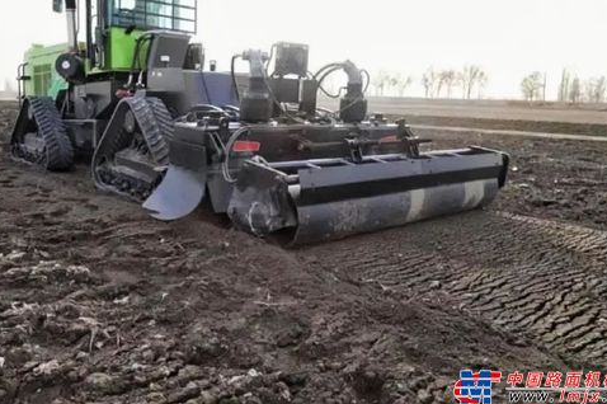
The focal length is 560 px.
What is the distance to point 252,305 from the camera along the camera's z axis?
3.27 meters

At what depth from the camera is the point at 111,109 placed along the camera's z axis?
7470mm

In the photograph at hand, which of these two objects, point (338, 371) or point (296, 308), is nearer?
point (338, 371)

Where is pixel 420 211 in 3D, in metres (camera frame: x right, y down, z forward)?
(1.06, 0.09, 5.11)

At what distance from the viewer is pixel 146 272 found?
3.77m

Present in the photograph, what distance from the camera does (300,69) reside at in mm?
6034

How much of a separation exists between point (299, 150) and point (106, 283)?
232 cm

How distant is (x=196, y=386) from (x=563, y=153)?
38.3 ft

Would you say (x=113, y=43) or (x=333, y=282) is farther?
(x=113, y=43)

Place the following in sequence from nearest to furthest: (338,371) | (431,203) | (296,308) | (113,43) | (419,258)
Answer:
(338,371), (296,308), (419,258), (431,203), (113,43)

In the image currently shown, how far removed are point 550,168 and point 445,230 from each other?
5510 millimetres

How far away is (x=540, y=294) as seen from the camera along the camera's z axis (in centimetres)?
373

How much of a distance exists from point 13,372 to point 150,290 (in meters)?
1.08

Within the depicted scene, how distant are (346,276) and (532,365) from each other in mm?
1356

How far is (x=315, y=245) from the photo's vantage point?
14.5ft

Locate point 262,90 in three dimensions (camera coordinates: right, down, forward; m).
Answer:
(-0.37, -1.00, 4.98)

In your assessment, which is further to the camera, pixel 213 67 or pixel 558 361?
pixel 213 67

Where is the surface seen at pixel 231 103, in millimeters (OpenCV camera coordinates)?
(-879, -1204, 6761)

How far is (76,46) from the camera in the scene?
809cm

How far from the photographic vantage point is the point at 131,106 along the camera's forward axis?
577 centimetres

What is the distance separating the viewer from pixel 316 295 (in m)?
3.46

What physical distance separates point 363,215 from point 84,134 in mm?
4946

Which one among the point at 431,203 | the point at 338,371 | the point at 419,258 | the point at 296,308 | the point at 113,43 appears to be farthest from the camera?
the point at 113,43
